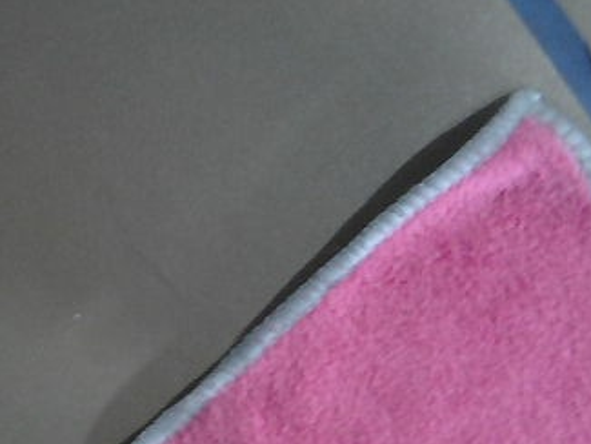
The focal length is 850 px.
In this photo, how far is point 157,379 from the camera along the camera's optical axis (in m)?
0.210

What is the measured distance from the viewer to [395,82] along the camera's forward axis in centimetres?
22.0

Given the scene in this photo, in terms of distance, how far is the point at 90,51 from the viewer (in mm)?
201

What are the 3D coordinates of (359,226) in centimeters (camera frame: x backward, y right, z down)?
(-22.1, 1.6, 0.1)

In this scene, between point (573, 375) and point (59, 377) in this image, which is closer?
point (59, 377)

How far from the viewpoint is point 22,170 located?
0.650 feet

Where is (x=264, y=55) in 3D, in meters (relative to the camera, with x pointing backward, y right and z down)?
(-0.211, -0.008, -0.040)

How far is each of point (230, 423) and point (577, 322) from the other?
0.096 meters

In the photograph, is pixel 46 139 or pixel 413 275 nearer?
pixel 46 139

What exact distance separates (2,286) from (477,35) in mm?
134

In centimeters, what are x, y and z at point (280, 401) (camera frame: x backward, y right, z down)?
(-21.5, -0.4, 4.6)

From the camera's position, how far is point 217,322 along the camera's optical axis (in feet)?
0.698

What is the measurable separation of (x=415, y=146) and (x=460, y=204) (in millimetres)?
19

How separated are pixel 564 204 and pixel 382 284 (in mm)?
51

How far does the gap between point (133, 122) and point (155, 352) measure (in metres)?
0.057

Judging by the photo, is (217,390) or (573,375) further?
(573,375)

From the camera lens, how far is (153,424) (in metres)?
0.209

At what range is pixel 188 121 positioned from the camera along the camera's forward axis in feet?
0.681

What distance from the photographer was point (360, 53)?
0.218 metres

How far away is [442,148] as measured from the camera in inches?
8.85

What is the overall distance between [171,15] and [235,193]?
0.045 meters
